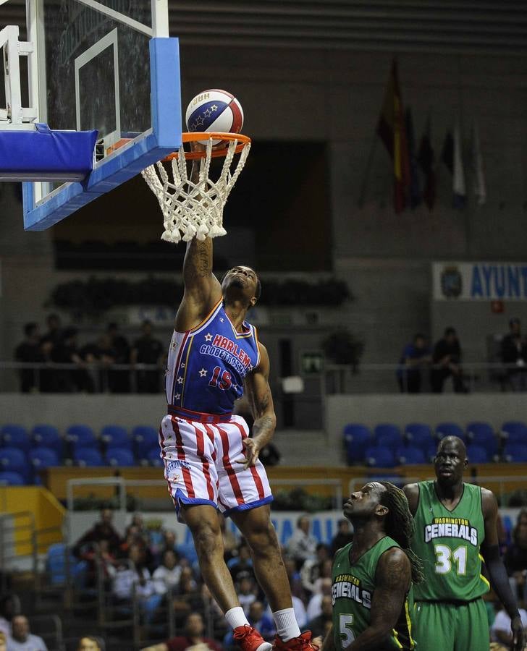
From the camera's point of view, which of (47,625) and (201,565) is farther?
(47,625)

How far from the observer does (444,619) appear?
7441 mm

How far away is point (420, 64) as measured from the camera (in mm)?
28953

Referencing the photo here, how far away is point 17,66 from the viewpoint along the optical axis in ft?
22.0

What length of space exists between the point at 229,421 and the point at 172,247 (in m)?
20.5

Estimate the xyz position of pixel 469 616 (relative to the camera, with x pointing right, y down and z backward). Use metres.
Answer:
(1.25, 1.77, -7.46)

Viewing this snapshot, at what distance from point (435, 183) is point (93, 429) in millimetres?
10765

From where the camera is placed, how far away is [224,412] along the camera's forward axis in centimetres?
713

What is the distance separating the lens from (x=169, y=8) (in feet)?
76.3

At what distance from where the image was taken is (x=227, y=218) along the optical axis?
29719mm

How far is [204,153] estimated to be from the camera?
6.78m

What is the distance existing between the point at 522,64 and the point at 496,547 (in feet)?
77.8

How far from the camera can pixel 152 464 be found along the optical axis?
2078 cm

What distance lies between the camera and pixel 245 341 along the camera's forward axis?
7.13 m

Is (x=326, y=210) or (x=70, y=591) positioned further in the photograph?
(x=326, y=210)

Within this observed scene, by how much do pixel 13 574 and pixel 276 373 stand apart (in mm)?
11326

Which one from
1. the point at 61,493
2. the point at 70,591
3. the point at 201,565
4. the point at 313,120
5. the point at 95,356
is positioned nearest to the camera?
the point at 201,565

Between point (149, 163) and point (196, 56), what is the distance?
22425mm

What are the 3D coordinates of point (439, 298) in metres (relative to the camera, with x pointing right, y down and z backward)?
(3.83, -0.59, -26.80)

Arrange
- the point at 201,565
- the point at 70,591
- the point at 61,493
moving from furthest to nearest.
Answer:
the point at 61,493
the point at 70,591
the point at 201,565

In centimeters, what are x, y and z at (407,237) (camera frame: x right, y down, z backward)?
(338, -206, -2873)

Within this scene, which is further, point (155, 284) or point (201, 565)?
point (155, 284)

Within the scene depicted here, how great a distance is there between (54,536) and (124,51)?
44.1 feet
